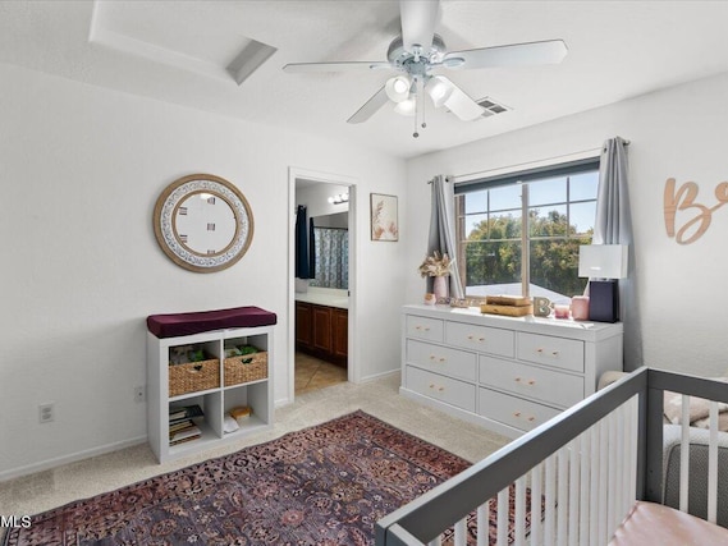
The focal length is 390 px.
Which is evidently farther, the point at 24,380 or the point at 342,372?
the point at 342,372

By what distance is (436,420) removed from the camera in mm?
3105

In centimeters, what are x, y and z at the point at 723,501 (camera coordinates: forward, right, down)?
(145, 129, 83)

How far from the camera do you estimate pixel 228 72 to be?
2388mm

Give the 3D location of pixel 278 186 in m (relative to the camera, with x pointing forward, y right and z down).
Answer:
(3.31, -0.74, -0.75)

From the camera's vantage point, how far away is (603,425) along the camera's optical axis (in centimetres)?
125

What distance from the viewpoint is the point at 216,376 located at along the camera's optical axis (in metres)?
2.61

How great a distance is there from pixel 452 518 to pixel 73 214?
2713 millimetres

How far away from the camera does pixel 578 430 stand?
1.09m

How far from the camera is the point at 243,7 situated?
1.70 meters

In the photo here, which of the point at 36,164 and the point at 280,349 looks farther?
the point at 280,349

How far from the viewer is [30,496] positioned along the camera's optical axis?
200cm

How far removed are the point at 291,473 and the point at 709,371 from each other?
266 cm

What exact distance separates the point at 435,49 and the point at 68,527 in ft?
9.38

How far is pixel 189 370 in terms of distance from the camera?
2496 mm

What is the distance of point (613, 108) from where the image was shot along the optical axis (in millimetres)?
2861

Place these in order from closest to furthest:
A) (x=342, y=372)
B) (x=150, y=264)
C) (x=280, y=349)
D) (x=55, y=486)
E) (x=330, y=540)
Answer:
(x=330, y=540) → (x=55, y=486) → (x=150, y=264) → (x=280, y=349) → (x=342, y=372)

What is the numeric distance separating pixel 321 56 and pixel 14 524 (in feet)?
9.20

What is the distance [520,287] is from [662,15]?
86.6 inches

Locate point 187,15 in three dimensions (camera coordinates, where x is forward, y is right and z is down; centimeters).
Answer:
(180, -84, -122)

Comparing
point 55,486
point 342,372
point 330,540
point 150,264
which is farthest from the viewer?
point 342,372

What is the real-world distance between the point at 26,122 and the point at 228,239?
4.53 feet
